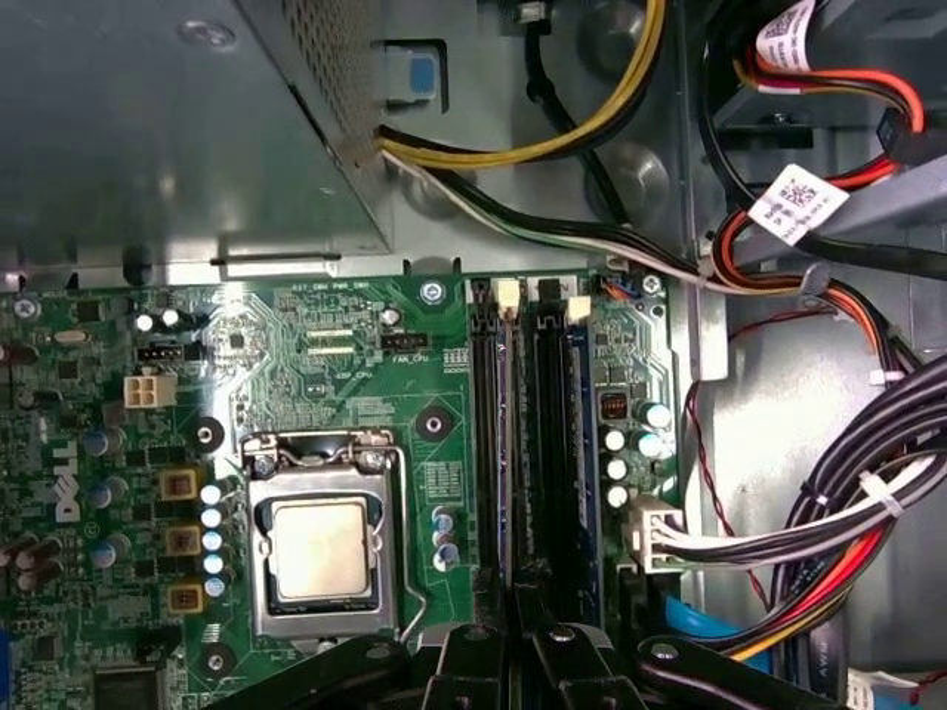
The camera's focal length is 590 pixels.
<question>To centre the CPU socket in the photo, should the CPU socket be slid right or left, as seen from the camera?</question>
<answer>right</answer>
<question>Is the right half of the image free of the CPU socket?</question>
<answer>yes</answer>
